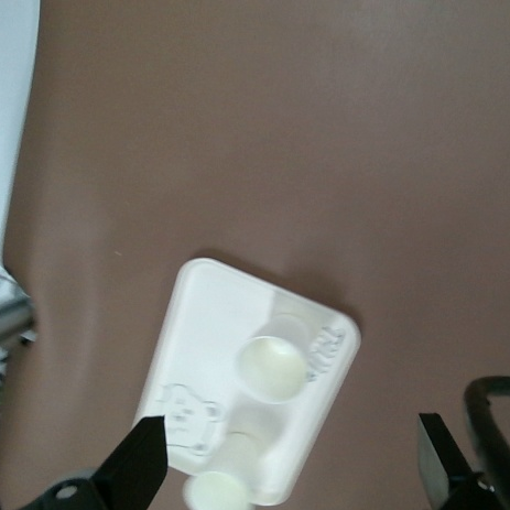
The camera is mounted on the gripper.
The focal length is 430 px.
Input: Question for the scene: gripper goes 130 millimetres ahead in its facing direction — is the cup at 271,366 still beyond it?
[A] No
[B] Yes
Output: B
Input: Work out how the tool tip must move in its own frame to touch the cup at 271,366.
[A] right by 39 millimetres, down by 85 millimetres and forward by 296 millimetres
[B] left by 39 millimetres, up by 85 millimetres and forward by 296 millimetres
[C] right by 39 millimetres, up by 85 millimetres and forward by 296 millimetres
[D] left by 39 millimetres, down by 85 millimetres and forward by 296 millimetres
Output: D
